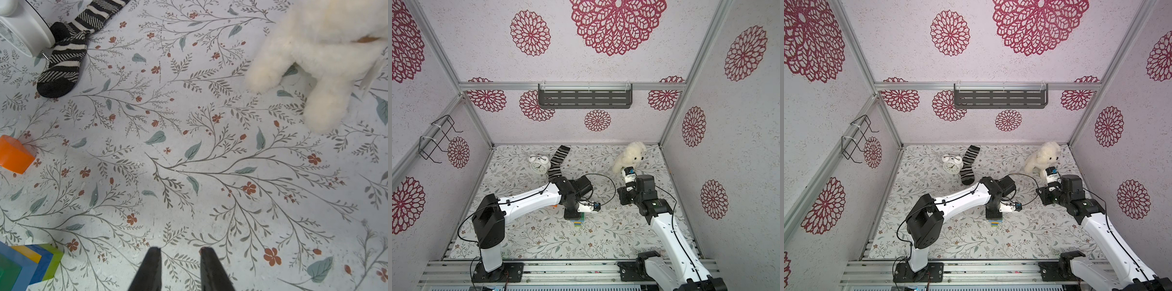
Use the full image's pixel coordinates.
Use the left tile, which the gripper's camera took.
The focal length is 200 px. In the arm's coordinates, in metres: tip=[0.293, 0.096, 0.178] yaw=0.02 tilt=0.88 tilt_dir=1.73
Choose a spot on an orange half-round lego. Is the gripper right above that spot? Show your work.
Orange half-round lego: pixel (11, 155)
Spot straight below the gripper: (204, 247)
Error right in the picture ≈ -0.295 m
Error up in the picture ≈ 0.119 m
Picture right, in the arm's axes = (cos(yaw), sin(yaw)) = (cos(0.02), sin(0.02)) = (1.000, 0.020)
Picture up, in the arm's axes = (-sin(yaw), cos(yaw)) = (-0.020, 1.000)
Move = error right · picture right + error up · picture up = -0.295 · (1.000, 0.020) + 0.119 · (-0.020, 1.000) = (-0.297, 0.113) m
Target = tip + move = (0.293, 0.096) + (-0.297, 0.113) = (-0.004, 0.209) m
Distance to move = √((-0.297)² + 0.113²) = 0.318 m
Lined up (within 0.02 m)? 0.318 ≥ 0.02, so no
